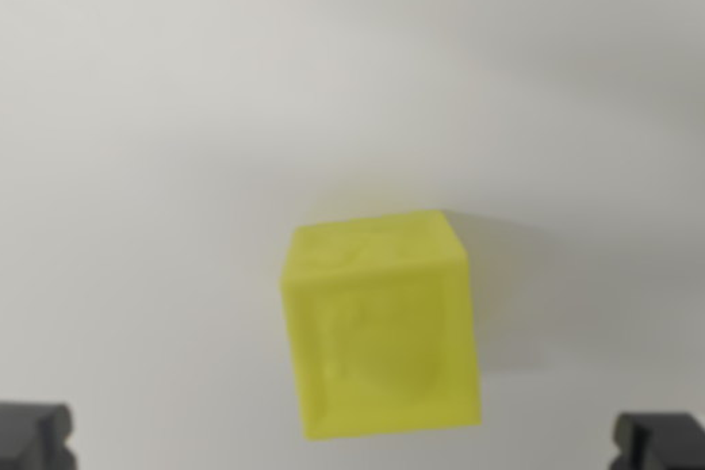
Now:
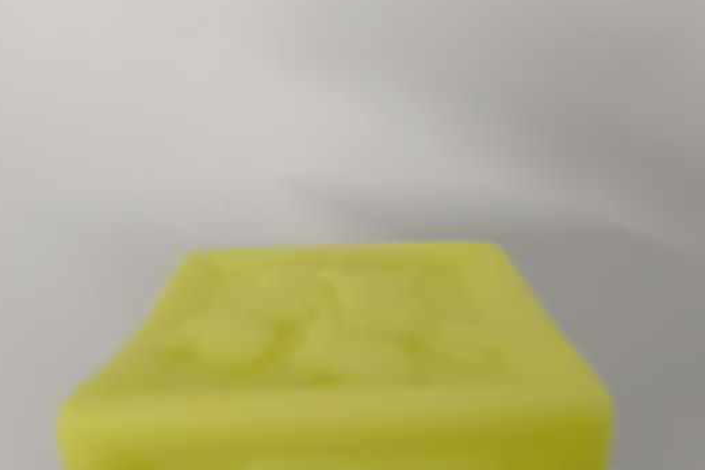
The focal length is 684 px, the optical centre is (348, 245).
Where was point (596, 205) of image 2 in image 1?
[556, 216]
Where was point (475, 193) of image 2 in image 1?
[467, 217]
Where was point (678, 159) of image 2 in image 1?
[611, 177]
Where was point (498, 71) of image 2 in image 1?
[473, 130]
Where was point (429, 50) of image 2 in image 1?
[422, 122]
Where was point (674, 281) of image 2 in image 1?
[621, 264]
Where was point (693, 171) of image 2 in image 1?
[623, 184]
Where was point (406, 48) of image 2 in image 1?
[405, 122]
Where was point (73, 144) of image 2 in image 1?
[177, 216]
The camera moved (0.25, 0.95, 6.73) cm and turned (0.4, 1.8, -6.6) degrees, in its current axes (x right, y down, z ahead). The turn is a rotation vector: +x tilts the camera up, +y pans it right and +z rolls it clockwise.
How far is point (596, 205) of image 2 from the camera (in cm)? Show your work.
Match in image 1: (556, 216)
Lens distortion: small
Corrected for the turn = (556, 216) rotated by (-0.4, -1.8, 6.6) degrees = (534, 244)
Shift in x = 534 − 596 = -62 px
Pixels from centre = 534 − 348 = 186 px
Depth = (focal length × move right − pixels from centre × move ahead) / shift = (684 × 0.25 − 186 × 6.73) / (-62) = (171 − 1251.78) / (-62) = -1080.78 / (-62) = 17.4 cm
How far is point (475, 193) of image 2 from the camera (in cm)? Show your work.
Match in image 1: (467, 217)
Lens distortion: small
Corrected for the turn = (467, 217) rotated by (-0.4, -1.8, 6.6) degrees = (447, 234)
Shift in y = 234 − 193 = 41 px
Pixels from centre = 234 − 245 = -11 px
Depth = (focal length × move down − pixels from centre × move ahead) / shift = (684 × 0.95 − (-11) × 6.73) / 41 = (649.8 − (-74.03)) / 41 = 723.83 / 41 = 17.7 cm
